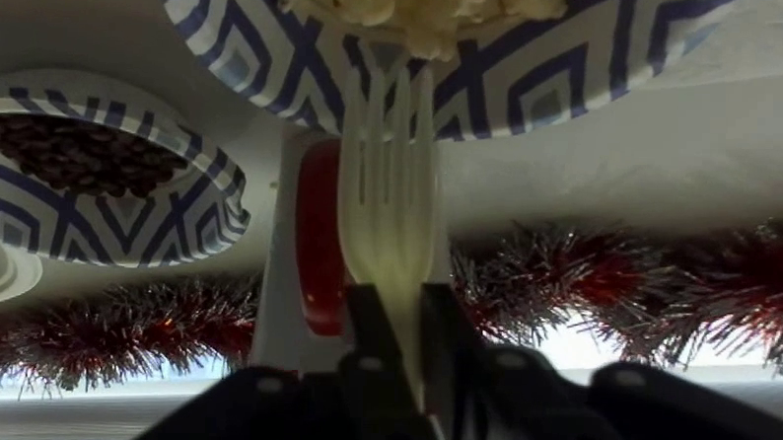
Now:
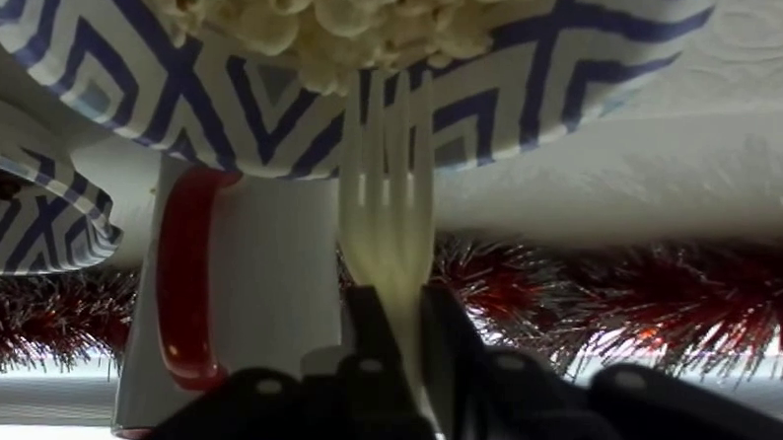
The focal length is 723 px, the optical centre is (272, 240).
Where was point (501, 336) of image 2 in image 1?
[607, 325]
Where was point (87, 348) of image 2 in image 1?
[199, 355]
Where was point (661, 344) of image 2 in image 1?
[775, 328]
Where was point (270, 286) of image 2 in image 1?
hidden
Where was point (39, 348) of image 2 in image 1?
[157, 357]
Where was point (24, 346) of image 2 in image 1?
[142, 356]
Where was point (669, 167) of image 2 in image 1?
[764, 136]
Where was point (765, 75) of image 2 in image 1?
out of view
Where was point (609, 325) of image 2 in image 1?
[719, 309]
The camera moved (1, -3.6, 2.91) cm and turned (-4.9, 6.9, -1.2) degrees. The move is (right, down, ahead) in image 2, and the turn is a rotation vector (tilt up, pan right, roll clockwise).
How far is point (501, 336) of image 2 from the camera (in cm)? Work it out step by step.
Same point in image 1: (607, 325)
Lens distortion: small
Corrected for the turn = (607, 325) rotated by (4.9, -6.9, 1.2) degrees = (503, 266)
Disparity in y = 266 - 336 = -70 px
Pixels from centre = 266 - 240 = 26 px
Depth = (focal length * move down - pixels from centre * move ahead) / disparity = (723 * (-3.6) - 26 * 2.91) / (-70) = (-2602.8 - 75.66) / (-70) = -2678.46 / (-70) = 38.3 cm
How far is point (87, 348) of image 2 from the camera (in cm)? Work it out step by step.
Same point in image 1: (199, 355)
Lens distortion: small
Corrected for the turn = (199, 355) rotated by (4.9, -6.9, 1.2) degrees = (109, 291)
Disparity in y = 291 - 348 = -57 px
Pixels from centre = 291 - 240 = 51 px
Depth = (focal length * move down - pixels from centre * move ahead) / disparity = (723 * (-3.6) - 51 * 2.91) / (-57) = (-2602.8 - 148.41) / (-57) = -2751.21 / (-57) = 48.3 cm
